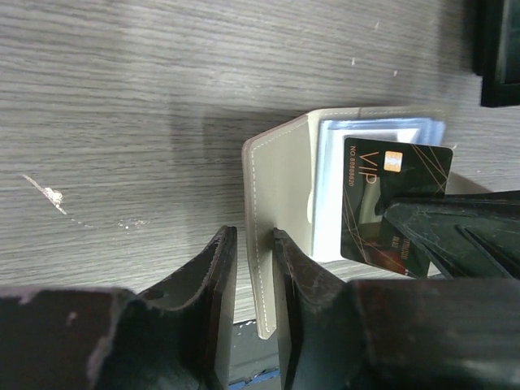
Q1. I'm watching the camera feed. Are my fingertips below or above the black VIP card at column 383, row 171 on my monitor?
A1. Below

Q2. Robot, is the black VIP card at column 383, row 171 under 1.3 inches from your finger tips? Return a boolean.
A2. False

